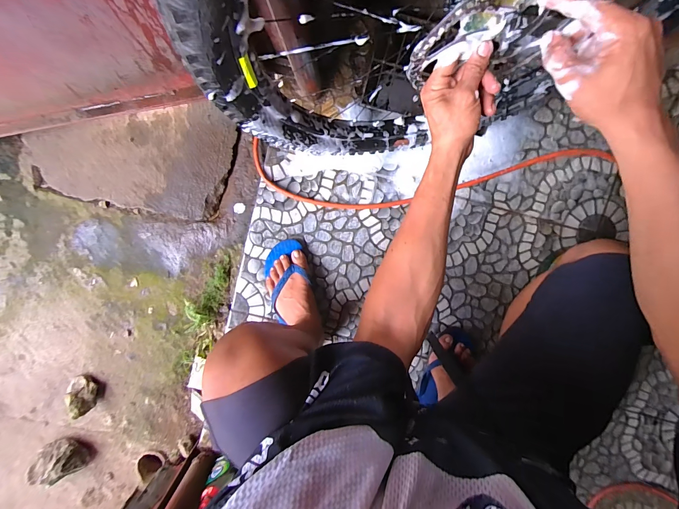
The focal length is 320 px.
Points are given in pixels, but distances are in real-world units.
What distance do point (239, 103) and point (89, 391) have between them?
2.689 ft

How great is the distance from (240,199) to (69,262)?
1.452 feet

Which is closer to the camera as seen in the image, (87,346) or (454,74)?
(454,74)

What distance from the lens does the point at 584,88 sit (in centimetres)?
30.2

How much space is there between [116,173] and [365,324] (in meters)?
0.718

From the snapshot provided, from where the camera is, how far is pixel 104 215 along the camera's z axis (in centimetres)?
76.4

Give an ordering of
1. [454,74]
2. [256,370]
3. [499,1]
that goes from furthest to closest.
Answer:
[454,74] > [499,1] > [256,370]

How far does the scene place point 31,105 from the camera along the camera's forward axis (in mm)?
620

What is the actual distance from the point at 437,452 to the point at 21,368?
104.6cm

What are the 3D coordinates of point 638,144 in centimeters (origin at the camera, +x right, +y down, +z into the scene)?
(27.6, -10.1, 29.3)

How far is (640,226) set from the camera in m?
0.315

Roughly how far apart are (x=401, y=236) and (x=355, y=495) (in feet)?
0.886

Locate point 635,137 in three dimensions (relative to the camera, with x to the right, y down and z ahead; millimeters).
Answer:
(273, -108, 293)

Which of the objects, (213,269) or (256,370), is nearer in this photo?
(256,370)

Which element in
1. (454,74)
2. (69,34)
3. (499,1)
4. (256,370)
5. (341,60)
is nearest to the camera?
(256,370)

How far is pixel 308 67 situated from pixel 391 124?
0.190 m

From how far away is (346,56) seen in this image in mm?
708

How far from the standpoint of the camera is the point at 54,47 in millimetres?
464

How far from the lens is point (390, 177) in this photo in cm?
74.4

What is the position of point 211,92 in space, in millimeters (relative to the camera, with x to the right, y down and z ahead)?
(-152, -193, 377)

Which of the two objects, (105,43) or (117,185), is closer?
(105,43)

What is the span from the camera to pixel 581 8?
0.291 m

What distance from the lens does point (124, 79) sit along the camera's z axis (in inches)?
23.43
